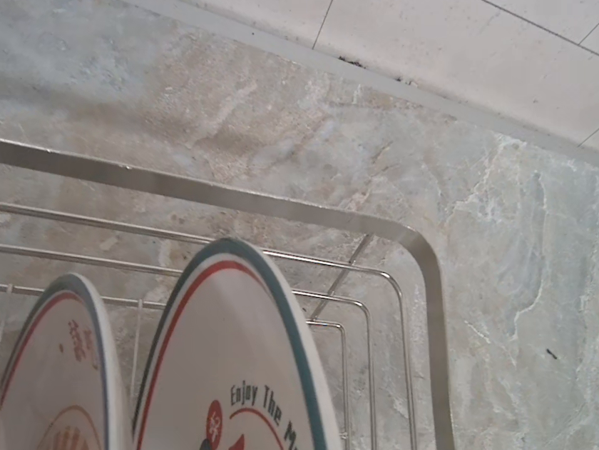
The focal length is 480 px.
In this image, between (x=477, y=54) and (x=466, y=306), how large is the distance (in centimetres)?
21.2

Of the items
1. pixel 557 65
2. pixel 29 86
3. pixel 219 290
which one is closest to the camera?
pixel 219 290

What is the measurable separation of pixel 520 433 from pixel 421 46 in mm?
307

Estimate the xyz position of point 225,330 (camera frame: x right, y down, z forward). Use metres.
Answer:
(-0.022, 0.032, 0.149)

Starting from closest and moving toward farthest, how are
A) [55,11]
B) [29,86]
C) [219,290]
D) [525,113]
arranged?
[219,290], [29,86], [55,11], [525,113]

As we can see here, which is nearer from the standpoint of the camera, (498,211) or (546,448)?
(546,448)

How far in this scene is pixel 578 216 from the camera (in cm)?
44.8

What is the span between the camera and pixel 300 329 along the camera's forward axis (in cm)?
10.3

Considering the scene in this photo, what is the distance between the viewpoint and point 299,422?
106mm

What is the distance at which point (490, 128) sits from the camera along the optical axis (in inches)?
17.94

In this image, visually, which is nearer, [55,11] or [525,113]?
[55,11]

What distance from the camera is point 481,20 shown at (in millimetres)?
412

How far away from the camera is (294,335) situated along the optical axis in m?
0.103

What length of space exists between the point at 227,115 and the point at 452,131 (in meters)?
0.201

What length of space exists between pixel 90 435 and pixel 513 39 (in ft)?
1.394

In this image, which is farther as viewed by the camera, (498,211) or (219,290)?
(498,211)

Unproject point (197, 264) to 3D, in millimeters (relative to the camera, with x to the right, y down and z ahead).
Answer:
(-33, 14, 162)

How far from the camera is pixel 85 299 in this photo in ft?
0.504

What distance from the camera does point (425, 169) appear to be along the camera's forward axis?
0.405 m

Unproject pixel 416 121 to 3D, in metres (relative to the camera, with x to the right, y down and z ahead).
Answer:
(0.103, -0.079, 0.425)

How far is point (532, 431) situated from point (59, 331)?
323 mm

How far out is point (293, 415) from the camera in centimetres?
11.4

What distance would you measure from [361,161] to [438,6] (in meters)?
0.131
